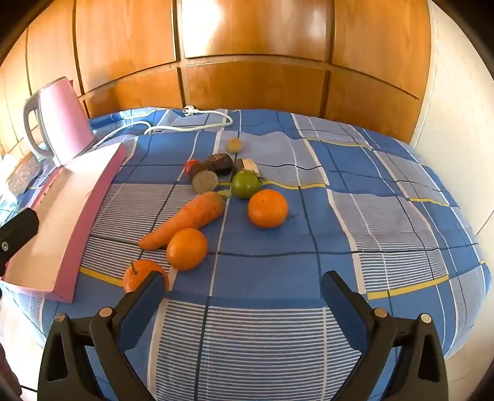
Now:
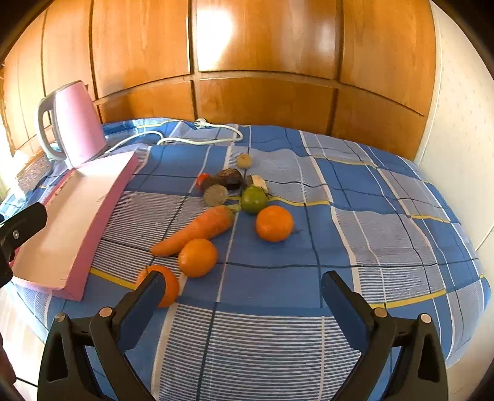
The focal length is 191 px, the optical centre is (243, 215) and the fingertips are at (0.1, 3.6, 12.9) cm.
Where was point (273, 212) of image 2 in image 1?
[266, 197]
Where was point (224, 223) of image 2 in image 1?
[214, 210]
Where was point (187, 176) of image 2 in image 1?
[176, 164]
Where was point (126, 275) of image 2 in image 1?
[114, 272]
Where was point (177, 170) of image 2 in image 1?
[165, 158]
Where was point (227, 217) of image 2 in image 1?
[217, 204]
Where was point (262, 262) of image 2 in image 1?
[257, 250]
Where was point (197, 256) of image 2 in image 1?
[186, 247]
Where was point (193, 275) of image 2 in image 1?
[183, 268]
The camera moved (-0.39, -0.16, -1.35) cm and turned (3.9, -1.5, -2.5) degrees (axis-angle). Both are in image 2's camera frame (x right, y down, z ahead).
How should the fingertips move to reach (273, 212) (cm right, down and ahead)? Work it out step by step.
Same point in image 1: (266, 197)
Lens distortion: small
Without the rotation = (266, 197) rotated by (-3.9, 1.5, 2.5) degrees = (271, 211)
Shift in x = 271 - 273 = -2 px, too small to triangulate
Depth: about 19.8 cm
Right of the camera = (x - centre x) * depth / focal length = (273 - 243) * 19.8 / 191 = 3.1 cm
Down from the camera = (y - centre y) * depth / focal length = (212 - 215) * 19.8 / 191 = -0.3 cm
From the fingertips = (right, down, depth) - fingertips = (3.1, -0.3, 19.8) - (0.1, 3.6, 12.9) = (3.0, -3.9, 6.9) cm
Between the fingers? no
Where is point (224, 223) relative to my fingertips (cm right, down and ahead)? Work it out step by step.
Same point in image 1: (214, 210)
Lens distortion: small
Without the rotation = (214, 210) rotated by (-3.9, 1.5, 2.5) degrees = (219, 222)
Shift in x = 219 - 224 = -5 px, too small to triangulate
Depth: about 20.6 cm
Right of the camera = (x - centre x) * depth / focal length = (224 - 243) * 20.6 / 191 = -2.0 cm
Down from the camera = (y - centre y) * depth / focal length = (223 - 215) * 20.6 / 191 = 0.9 cm
From the fingertips = (right, down, depth) - fingertips = (-2.0, 0.9, 20.6) - (0.1, 3.6, 12.9) = (-2.1, -2.7, 7.7) cm
Between the fingers? no
